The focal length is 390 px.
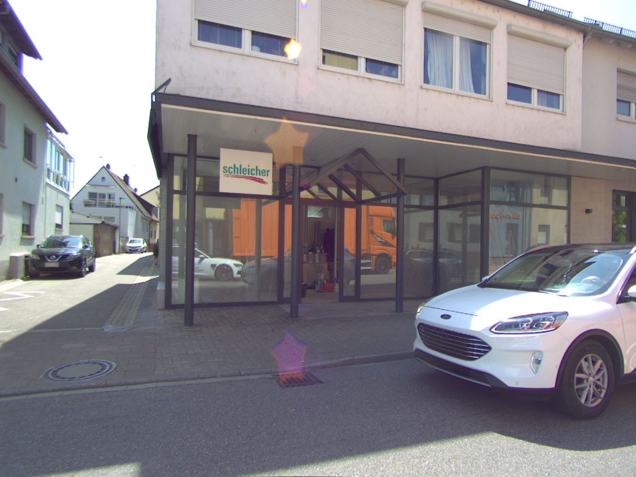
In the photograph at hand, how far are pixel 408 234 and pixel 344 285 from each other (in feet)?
8.21

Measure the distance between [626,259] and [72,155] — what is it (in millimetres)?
26346

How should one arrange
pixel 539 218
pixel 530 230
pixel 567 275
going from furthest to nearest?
pixel 539 218 > pixel 530 230 > pixel 567 275

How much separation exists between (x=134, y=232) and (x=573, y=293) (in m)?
48.2

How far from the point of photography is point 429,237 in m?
11.0

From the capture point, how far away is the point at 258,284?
910 cm

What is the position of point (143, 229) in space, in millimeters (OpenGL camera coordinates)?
(-22153, 1122, -48881)

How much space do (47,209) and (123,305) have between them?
13272 millimetres

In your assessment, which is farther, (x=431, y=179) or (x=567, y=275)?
(x=431, y=179)

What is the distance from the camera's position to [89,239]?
29.7 metres

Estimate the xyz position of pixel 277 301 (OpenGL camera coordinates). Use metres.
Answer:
(-0.94, -1.41, -9.01)

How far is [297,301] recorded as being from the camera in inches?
362

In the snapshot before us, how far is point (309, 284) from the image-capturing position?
12803 mm

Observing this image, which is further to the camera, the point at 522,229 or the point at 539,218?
the point at 522,229

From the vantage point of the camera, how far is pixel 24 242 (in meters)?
15.2

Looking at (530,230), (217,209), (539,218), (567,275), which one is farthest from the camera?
(539,218)

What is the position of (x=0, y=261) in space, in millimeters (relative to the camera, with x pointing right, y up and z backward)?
(-10699, -751, -12802)

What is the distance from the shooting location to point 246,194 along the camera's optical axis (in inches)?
353

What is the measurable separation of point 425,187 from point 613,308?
31.3 ft

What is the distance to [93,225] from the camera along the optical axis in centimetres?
2984

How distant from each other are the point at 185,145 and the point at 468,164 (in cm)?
657

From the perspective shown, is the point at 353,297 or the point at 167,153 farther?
the point at 353,297

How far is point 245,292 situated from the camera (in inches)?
355
